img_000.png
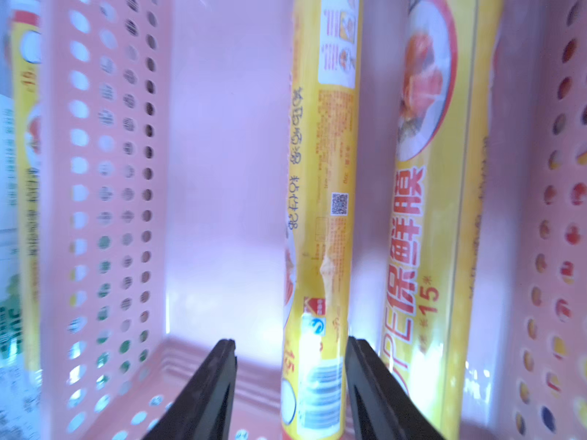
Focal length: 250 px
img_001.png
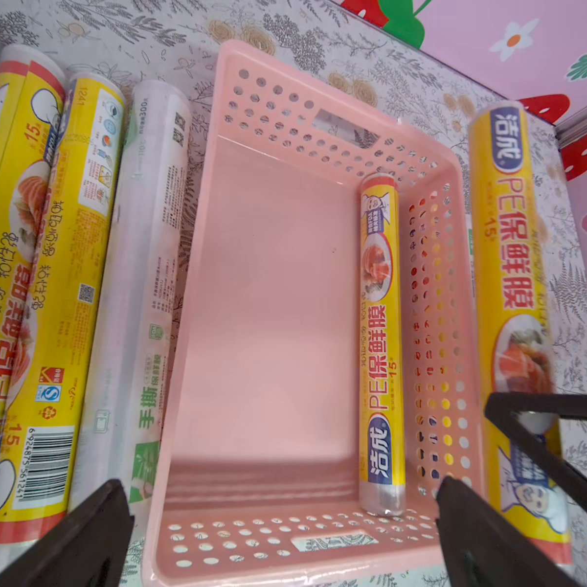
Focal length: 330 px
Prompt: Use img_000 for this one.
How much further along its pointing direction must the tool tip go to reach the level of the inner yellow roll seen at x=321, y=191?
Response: ~2.3 inches

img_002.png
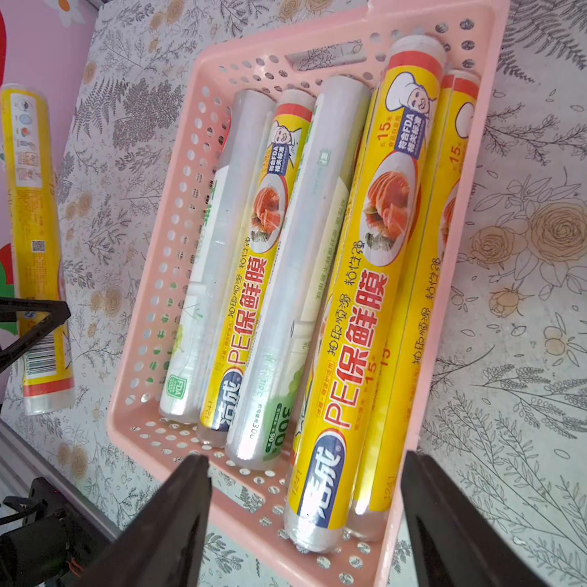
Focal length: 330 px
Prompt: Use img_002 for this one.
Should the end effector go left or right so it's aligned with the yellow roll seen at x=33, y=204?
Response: Left

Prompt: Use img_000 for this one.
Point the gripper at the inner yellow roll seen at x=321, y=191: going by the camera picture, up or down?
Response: Up

